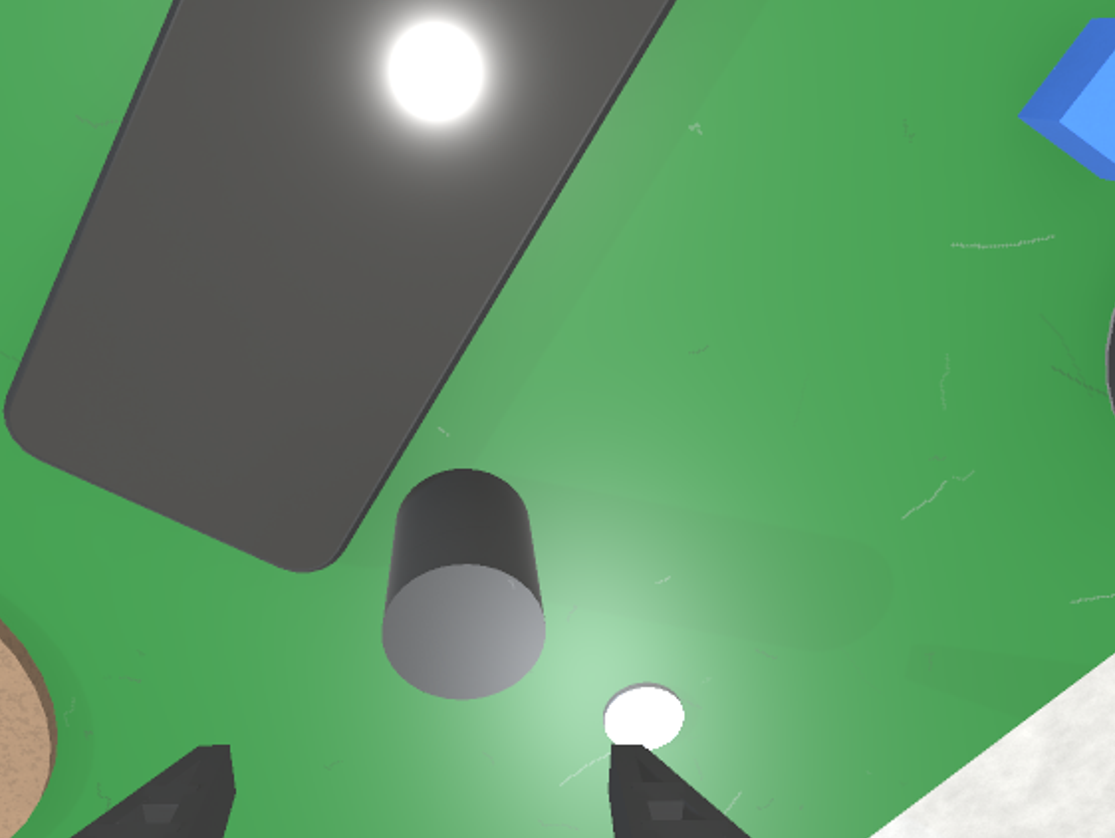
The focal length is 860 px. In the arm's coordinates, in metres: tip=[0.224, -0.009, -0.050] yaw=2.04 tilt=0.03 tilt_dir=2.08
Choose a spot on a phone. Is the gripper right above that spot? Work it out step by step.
Phone: pixel (340, 171)
Spot straight below the gripper: (427, 650)
Offset right in the picture ≈ -0.015 m
Offset up in the picture ≈ 0.084 m
Picture right, in the arm's axes = (cos(yaw), sin(yaw)) = (cos(2.04), sin(2.04)) = (-0.452, 0.892)
Picture up, in the arm's axes = (-sin(yaw), cos(yaw)) = (-0.892, -0.452)
Move = offset right × picture right + offset up × picture up = -0.015 × (-0.452, 0.892) + 0.084 × (-0.892, -0.452) = (-0.068, -0.051) m
Target = tip + move = (0.224, -0.009) + (-0.068, -0.051) = (0.156, -0.060) m
Distance to move = √((-0.068)² + (-0.051)²) = 0.085 m
Lined up (within 0.02 m)? 0.085 ≥ 0.02, so no
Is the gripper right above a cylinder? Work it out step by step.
Cylinder: pixel (463, 588)
Spot straight below the gripper: (427, 650)
Offset right in the picture ≈ 0.007 m
Offset up in the picture ≈ 0.013 m
Picture right, in the arm's axes = (cos(yaw), sin(yaw)) = (cos(2.04), sin(2.04)) = (-0.452, 0.892)
Picture up, in the arm's axes = (-sin(yaw), cos(yaw)) = (-0.892, -0.452)
Move = offset right × picture right + offset up × picture up = 0.007 × (-0.452, 0.892) + 0.013 × (-0.892, -0.452) = (-0.015, 0.000) m
Target = tip + move = (0.224, -0.009) + (-0.015, 0.000) = (0.209, -0.009) m
Distance to move = √((-0.015)² + 0.000²) = 0.015 m
Lined up (within 0.02 m)? 0.015 < 0.02, so yes
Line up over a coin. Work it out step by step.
Coin: pixel (643, 715)
Spot straight below the gripper: (427, 650)
Offset right in the picture ≈ 0.052 m
Offset up in the picture ≈ -0.050 m
Picture right, in the arm's axes = (cos(yaw), sin(yaw)) = (cos(2.04), sin(2.04)) = (-0.452, 0.892)
Picture up, in the arm's axes = (-sin(yaw), cos(yaw)) = (-0.892, -0.452)
Move = offset right × picture right + offset up × picture up = 0.052 × (-0.452, 0.892) + (-0.050) × (-0.892, -0.452) = (0.021, 0.069) m
Target = tip + move = (0.224, -0.009) + (0.021, 0.069) = (0.245, 0.060) m
Distance to move = √(0.021² + 0.069²) = 0.072 m
Already lined up (within 0.02 m)? 0.072 ≥ 0.02, so no
